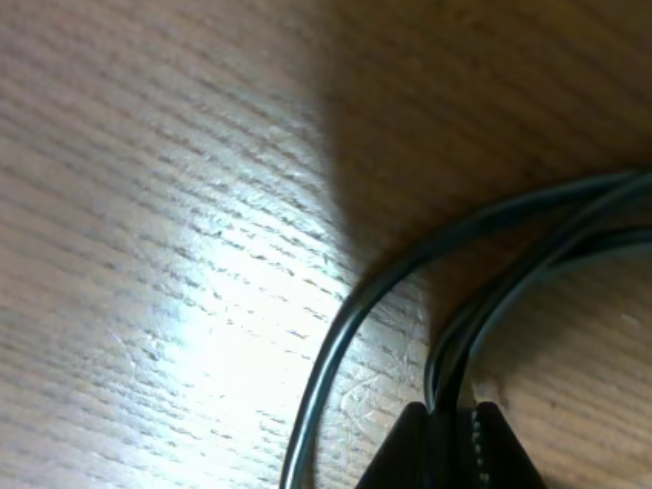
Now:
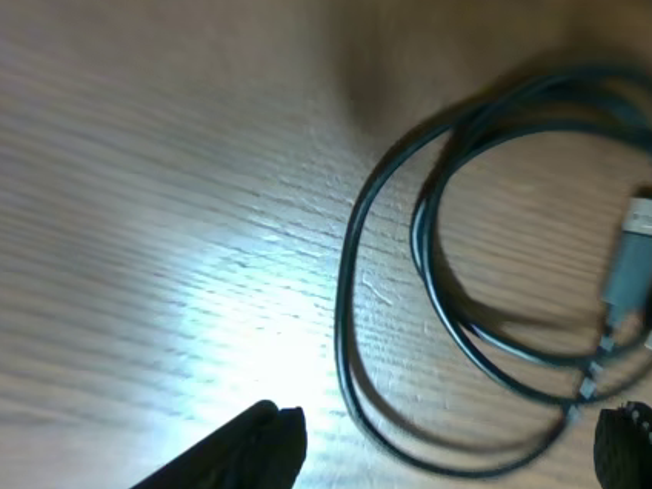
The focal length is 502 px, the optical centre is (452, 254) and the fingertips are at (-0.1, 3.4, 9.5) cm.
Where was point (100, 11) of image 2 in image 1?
out of view
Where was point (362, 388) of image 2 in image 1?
out of view
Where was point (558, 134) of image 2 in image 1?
out of view
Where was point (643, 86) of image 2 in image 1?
out of view
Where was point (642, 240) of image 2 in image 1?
out of view
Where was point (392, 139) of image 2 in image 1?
[422, 200]
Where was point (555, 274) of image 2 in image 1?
[640, 444]
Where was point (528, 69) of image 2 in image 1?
out of view
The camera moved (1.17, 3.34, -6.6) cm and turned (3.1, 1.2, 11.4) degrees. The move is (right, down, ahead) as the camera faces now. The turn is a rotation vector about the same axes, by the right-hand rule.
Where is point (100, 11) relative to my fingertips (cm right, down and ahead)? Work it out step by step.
Same point in image 1: out of view, so can't triangulate
Estimated depth ≈ 13.2 cm
Right of the camera ≈ -9.4 cm
Down from the camera ≈ -6.5 cm
Offset = (right, down, depth) - fingertips = (-9.4, -6.5, 13.2) - (-0.1, 3.4, 9.5) = (-9.3, -9.9, 3.7) cm
Would the fingertips close on that exact spot? no
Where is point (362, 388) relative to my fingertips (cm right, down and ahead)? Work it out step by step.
Same point in image 1: out of view, so can't triangulate
Estimated depth ≈ 18.3 cm
Right of the camera = (x - centre x) * depth / focal length = (362 - 452) * 18.3 / 502 = -3.3 cm
Down from the camera = (y - centre y) * depth / focal length = (388 - 254) * 18.3 / 502 = 4.9 cm
Offset = (right, down, depth) - fingertips = (-3.3, 4.9, 18.3) - (-0.1, 3.4, 9.5) = (-3.2, 1.5, 8.8) cm
Would the fingertips close on that exact spot? no
